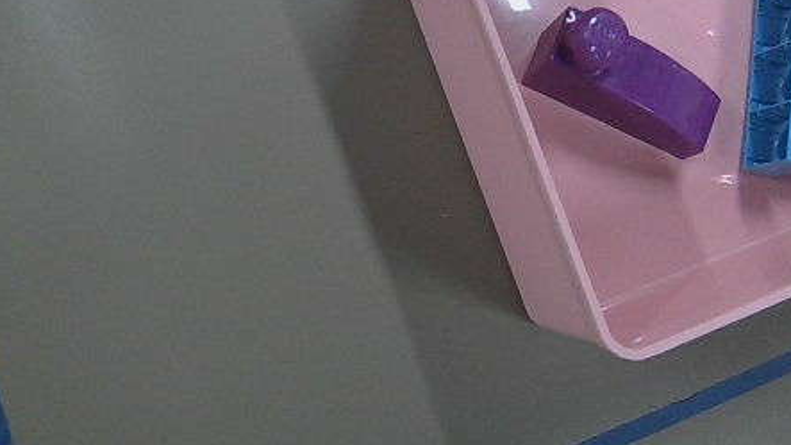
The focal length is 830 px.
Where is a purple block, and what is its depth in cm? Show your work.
Location: (591, 65)
Opposite edges: (541, 35), (714, 117)
Size in the image = sqrt((714 - 541)^2 + (117 - 35)^2) = 191 px
Actual size: about 9.6 cm
Distance = focal length * actual size / size in the image = 830 * 9.6 / 191 = 41.7 cm
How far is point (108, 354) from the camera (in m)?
0.372
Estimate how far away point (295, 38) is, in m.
0.408
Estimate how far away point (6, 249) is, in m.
0.370
